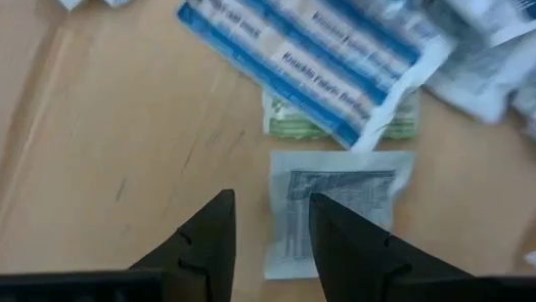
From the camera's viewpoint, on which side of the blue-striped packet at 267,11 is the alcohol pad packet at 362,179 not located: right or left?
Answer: Left.
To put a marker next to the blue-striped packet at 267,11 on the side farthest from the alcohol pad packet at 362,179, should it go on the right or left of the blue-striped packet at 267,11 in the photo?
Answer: Left.
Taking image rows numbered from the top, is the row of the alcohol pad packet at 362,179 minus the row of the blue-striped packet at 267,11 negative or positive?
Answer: Positive.
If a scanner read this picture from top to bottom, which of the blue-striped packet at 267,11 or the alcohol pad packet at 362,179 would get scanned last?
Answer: The alcohol pad packet.
